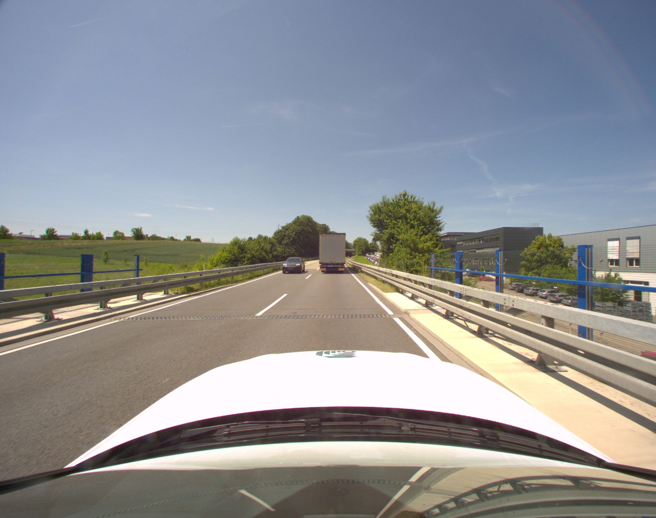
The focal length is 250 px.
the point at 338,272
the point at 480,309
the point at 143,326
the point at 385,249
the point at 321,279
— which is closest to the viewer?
the point at 480,309

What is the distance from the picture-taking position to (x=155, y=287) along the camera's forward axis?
29.5ft

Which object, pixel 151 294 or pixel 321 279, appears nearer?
pixel 151 294

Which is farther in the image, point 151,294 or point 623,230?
point 623,230

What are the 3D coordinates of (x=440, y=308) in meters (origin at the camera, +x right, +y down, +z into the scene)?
(2.91, 1.37, 6.63)

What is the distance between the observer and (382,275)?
1300 centimetres

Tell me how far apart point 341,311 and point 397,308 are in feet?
5.32

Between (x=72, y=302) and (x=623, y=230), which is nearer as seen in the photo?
(x=72, y=302)

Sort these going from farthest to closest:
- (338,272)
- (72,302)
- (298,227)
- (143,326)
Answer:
(298,227) → (338,272) → (72,302) → (143,326)

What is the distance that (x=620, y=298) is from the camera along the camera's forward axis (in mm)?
37227

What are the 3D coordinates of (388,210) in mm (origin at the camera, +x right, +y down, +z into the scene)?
(6233, -5241, 27612)

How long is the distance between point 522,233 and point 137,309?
7868 centimetres

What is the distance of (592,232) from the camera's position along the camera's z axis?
2004 inches

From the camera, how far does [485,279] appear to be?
6357 cm

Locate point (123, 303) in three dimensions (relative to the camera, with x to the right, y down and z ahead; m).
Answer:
(-6.83, 1.49, 8.01)

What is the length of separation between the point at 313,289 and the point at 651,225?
6221 cm

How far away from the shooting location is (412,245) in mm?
22339

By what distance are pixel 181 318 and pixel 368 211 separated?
27.1 m

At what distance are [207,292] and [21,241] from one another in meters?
108

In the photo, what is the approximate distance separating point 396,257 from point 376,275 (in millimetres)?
10229

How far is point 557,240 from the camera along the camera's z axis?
171 feet

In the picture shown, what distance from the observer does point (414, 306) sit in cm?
701

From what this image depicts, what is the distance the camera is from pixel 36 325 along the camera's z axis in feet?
17.9
